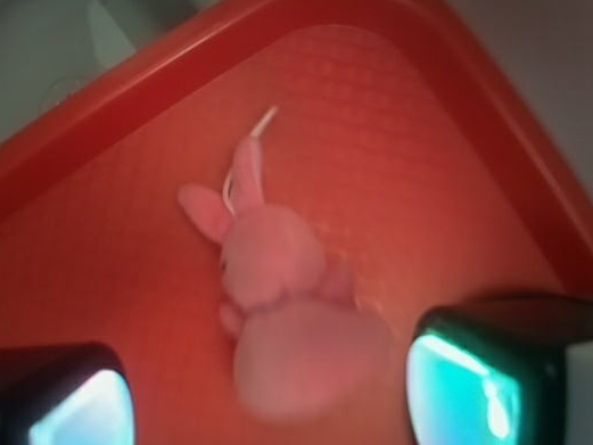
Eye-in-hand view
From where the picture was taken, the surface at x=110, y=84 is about 12 centimetres away.
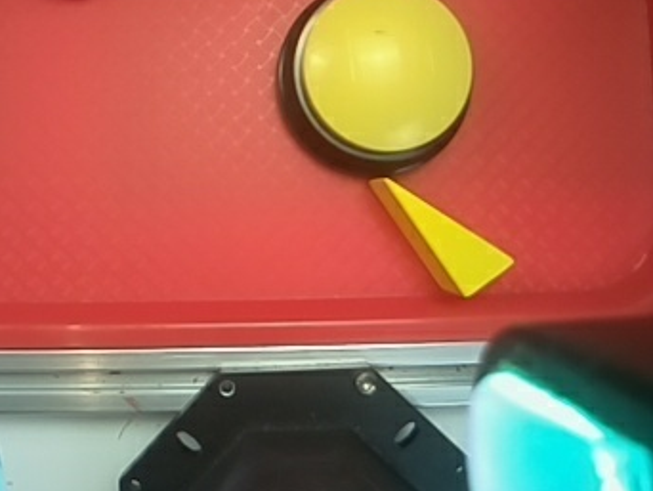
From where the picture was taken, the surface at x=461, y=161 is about 30 centimetres away.
